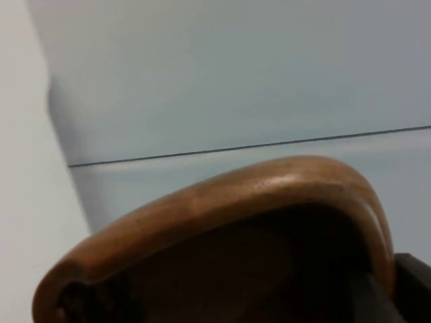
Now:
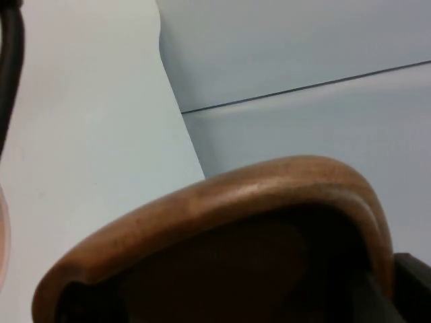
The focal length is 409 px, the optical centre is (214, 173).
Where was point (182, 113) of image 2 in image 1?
[69, 166]
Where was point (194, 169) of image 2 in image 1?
[79, 224]
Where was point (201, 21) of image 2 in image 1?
[95, 82]
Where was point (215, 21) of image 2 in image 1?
[110, 85]
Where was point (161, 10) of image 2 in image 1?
[53, 66]
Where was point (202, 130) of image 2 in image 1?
[89, 184]
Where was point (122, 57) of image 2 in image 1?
[11, 110]
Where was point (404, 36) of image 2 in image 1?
[273, 119]
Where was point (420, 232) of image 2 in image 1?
hidden
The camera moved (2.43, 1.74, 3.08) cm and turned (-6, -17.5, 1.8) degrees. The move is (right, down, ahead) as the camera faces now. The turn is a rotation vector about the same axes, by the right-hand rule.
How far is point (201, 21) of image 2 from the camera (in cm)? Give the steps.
In image 1: (95, 82)
Lens distortion: small
Corrected for the turn = (95, 82) rotated by (6, 17.5, -1.8) degrees = (218, 42)
Parallax in y = 42 − 21 = 21 px
Pixels from centre = 42 − 173 = -131 px
Depth = (focal length × move down − pixels from centre × move ahead) / parallax = (409 × 1.74 − (-131) × 3.08) / 21 = (711.66 − (-403.48)) / 21 = 1115.14 / 21 = 53.1 cm
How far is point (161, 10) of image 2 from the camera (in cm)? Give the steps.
In image 1: (53, 66)
Lens distortion: small
Corrected for the turn = (53, 66) rotated by (6, 17.5, -1.8) degrees = (179, 31)
Parallax in y = 31 − 10 = 21 px
Pixels from centre = 31 − 173 = -142 px
Depth = (focal length × move down − pixels from centre × move ahead) / parallax = (409 × 1.74 − (-142) × 3.08) / 21 = (711.66 − (-437.36)) / 21 = 1149.02 / 21 = 54.7 cm
